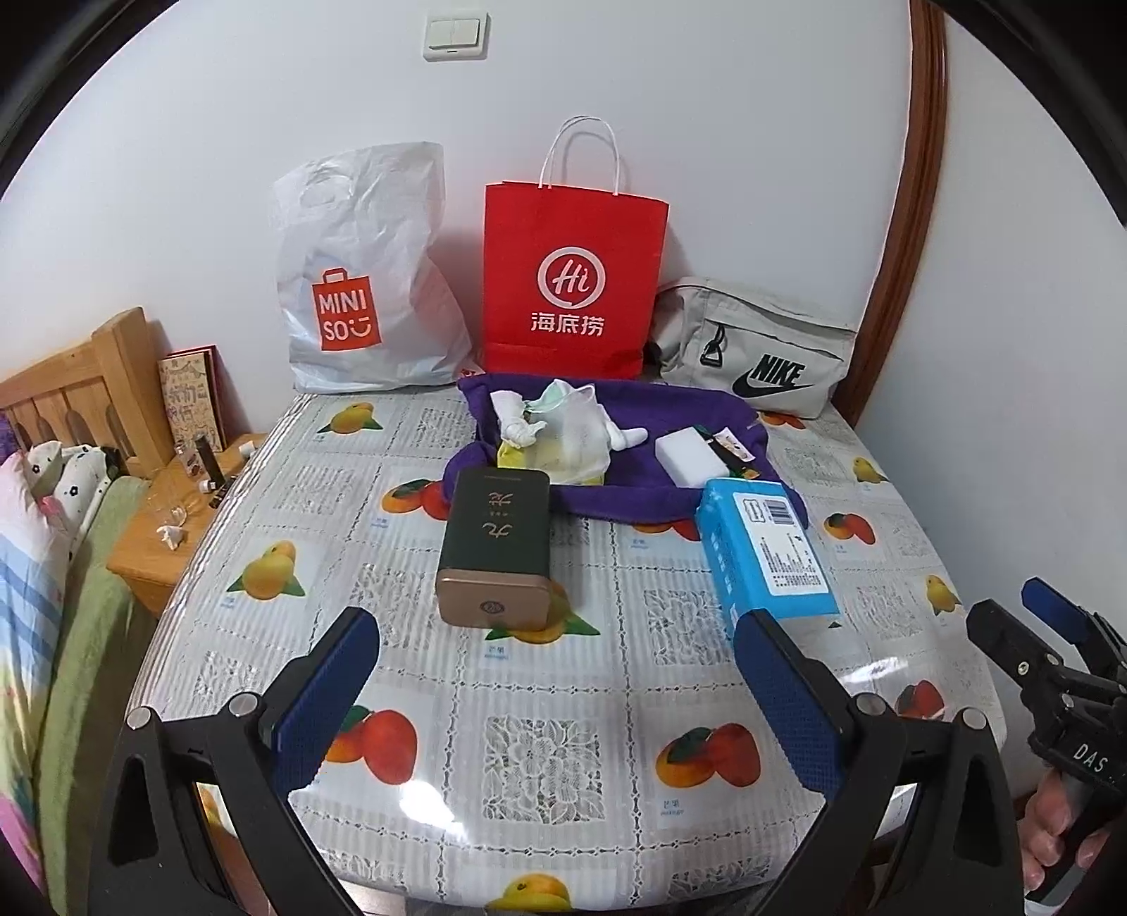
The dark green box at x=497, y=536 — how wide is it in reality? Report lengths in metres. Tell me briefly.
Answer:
The dark green box at x=497, y=536 measures 0.076 metres across.
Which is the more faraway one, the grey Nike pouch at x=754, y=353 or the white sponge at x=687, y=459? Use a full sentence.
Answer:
Between the grey Nike pouch at x=754, y=353 and the white sponge at x=687, y=459, the more distant from the lens is the grey Nike pouch.
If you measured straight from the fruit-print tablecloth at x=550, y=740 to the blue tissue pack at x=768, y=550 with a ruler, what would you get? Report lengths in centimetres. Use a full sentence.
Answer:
distance from the fruit-print tablecloth at x=550, y=740 to the blue tissue pack at x=768, y=550 is roughly 22.9 centimetres
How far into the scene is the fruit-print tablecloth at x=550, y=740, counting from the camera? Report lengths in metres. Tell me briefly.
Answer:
The depth of the fruit-print tablecloth at x=550, y=740 is 0.261 metres.
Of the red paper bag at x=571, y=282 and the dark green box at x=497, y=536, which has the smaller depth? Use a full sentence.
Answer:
Of the red paper bag at x=571, y=282 and the dark green box at x=497, y=536, the one in front from the camera's view is the dark green box.
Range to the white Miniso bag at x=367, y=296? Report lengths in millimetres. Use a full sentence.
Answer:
The white Miniso bag at x=367, y=296 appears at a camera distance of 425 millimetres.
